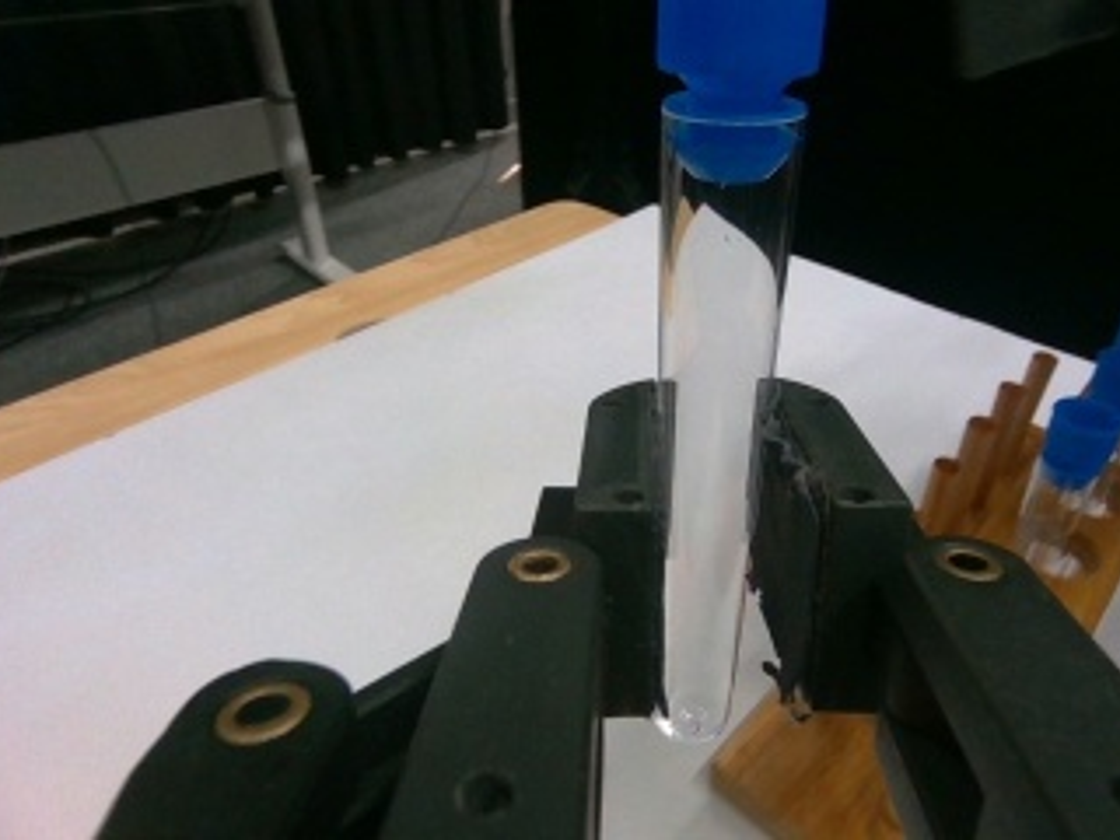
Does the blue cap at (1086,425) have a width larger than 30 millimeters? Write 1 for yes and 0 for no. 0
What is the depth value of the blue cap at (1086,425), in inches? That's 7 inches.
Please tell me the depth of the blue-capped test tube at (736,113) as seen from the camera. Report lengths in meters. 0.06 meters from the camera.
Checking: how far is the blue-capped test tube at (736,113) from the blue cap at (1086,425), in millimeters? The distance is about 156 millimeters.
